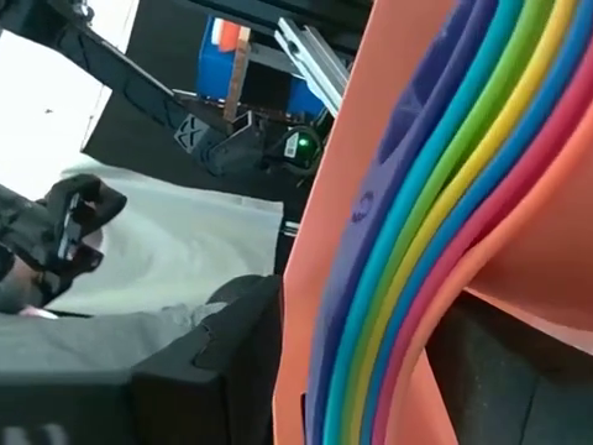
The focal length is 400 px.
### Where along the depth axis is the spot at pixel (x=500, y=242), counting from the camera? No need to be exact. Write numbers in words.
Seven centimetres

### From the viewpoint of this shot, is the spot at pixel (x=21, y=22) under 70 centimetres away? Return a boolean.
True

### Does the spot at pixel (x=25, y=89) appear closer to the camera than the spot at pixel (x=402, y=234) in this picture? Return a boolean.
False

### how far away is the spot at pixel (x=424, y=120) from the camera in this shot
No need to be exact. Write numbers in words.
Seven centimetres

### Depth of the spot at pixel (x=146, y=220) from the viewer? No need to be exact. Write numbers in words.
Two hundred fifty-five centimetres

